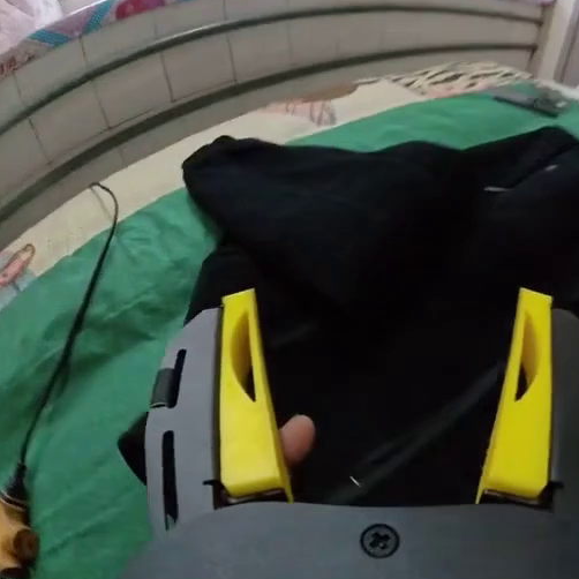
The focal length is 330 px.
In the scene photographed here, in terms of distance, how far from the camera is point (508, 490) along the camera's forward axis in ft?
0.165

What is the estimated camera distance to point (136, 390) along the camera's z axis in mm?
308

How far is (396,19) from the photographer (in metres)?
1.084

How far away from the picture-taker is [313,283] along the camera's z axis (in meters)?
0.262

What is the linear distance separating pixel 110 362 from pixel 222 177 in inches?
10.00

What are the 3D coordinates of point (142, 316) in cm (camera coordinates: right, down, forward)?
(-16.8, 2.9, 35.9)

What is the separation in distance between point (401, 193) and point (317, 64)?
115.5 centimetres

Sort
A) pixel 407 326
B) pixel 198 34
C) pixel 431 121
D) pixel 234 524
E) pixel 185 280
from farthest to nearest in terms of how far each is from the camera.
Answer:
1. pixel 198 34
2. pixel 431 121
3. pixel 185 280
4. pixel 407 326
5. pixel 234 524

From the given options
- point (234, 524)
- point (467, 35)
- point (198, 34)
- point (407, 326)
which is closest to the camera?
point (234, 524)

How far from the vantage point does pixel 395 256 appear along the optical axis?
26.7 cm

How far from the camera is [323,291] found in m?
0.257

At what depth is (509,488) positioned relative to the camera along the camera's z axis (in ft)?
0.165

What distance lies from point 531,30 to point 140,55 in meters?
2.401

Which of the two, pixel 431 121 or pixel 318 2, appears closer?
pixel 431 121

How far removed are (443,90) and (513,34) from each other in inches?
67.34

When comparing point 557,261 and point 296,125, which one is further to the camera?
point 296,125

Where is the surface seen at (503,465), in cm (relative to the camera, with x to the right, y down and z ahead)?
(4.4, 4.0, 5.4)

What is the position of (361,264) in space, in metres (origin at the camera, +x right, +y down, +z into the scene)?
(0.058, -0.020, 0.258)

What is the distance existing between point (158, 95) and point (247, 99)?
12.89 inches

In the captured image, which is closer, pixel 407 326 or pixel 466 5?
pixel 407 326

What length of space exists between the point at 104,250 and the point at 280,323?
28.6 cm

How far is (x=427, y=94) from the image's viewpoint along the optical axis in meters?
0.634

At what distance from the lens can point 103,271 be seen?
0.394 m
